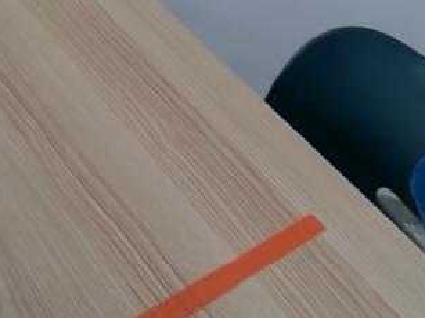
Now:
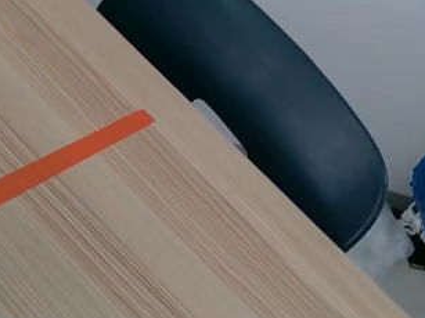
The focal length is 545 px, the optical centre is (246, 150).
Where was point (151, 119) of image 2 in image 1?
[320, 227]
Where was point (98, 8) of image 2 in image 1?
[266, 99]
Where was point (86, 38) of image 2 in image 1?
[249, 132]
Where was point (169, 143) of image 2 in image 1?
[342, 256]
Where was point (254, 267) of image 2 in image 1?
out of view
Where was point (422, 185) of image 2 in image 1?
on the gripper
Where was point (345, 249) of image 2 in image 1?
out of view
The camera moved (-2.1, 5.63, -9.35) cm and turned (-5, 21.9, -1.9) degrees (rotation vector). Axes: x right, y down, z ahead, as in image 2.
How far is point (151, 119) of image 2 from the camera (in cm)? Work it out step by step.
Match in image 1: (320, 227)
Lens distortion: small
With the camera's turn undone = (320, 227) rotated by (5, -21.9, 1.9) degrees = (107, 178)
Parallax in y = 178 - 119 = 59 px
Pixels from centre = 178 - 150 = 28 px
Depth = (focal length · move down - pixels from centre · move ahead) / parallax = (545 · 5.63 - 28 · (-9.35)) / 59 = (3068.35 - (-261.8)) / 59 = 3330.15 / 59 = 56.4 cm
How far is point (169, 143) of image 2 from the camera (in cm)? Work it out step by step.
Match in image 1: (342, 256)
Lens distortion: small
With the camera's turn undone = (342, 256) rotated by (5, -21.9, 1.9) degrees = (128, 207)
Parallax in y = 207 - 143 = 64 px
Pixels from centre = 207 - 150 = 57 px
Depth = (focal length · move down - pixels from centre · move ahead) / parallax = (545 · 5.63 - 57 · (-9.35)) / 64 = (3068.35 - (-532.95)) / 64 = 3601.3 / 64 = 56.3 cm
